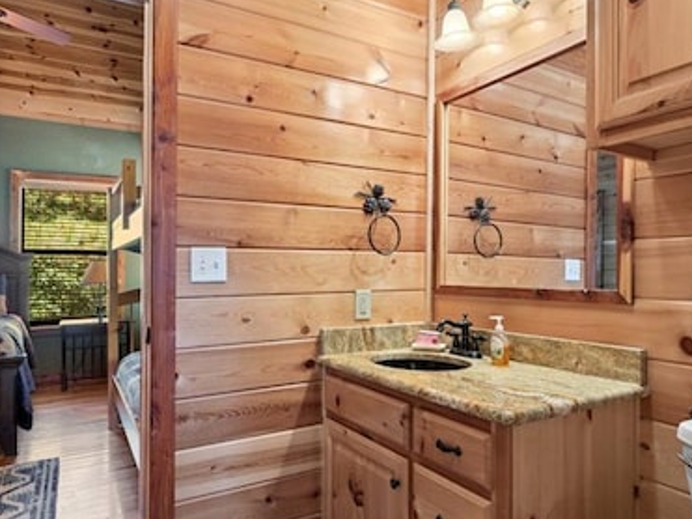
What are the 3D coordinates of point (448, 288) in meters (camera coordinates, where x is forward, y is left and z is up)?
(2.21, -0.44, -0.13)

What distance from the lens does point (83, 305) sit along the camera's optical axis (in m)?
5.87

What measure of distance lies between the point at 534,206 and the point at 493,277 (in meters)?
0.31

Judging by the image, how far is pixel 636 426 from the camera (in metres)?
1.42

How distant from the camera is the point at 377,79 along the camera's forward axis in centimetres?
221

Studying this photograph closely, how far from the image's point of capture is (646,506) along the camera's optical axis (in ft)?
4.62

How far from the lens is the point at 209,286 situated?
1.83m

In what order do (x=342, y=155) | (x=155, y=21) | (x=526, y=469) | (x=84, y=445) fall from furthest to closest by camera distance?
(x=84, y=445)
(x=342, y=155)
(x=155, y=21)
(x=526, y=469)

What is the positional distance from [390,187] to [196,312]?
95 cm

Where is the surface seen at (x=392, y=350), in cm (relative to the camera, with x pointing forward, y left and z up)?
(214, -20, -38)

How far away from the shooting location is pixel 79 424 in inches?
156

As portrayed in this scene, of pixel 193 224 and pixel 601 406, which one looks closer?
pixel 601 406

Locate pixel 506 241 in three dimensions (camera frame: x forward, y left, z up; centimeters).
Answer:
(201, -62, 7)

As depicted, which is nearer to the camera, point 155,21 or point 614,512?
point 614,512

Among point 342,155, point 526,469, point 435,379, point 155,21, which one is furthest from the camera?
point 342,155

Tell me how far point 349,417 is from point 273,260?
2.07 ft

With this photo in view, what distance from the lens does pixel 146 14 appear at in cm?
183

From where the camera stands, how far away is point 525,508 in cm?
118

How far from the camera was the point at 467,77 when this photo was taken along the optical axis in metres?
2.14

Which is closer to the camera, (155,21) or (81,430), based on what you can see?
(155,21)

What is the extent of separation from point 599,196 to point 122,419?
9.81 ft

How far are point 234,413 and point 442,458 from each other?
84cm

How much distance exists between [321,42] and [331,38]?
47 mm
